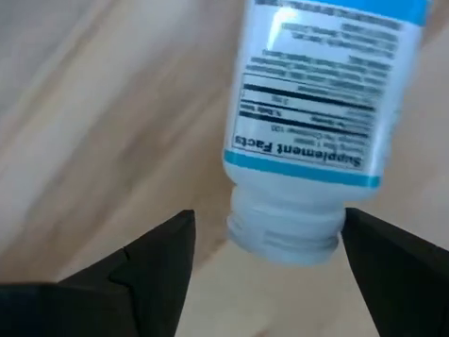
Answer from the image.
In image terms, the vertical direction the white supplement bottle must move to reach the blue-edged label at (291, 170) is down.
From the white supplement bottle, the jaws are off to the left as seen in the photo.
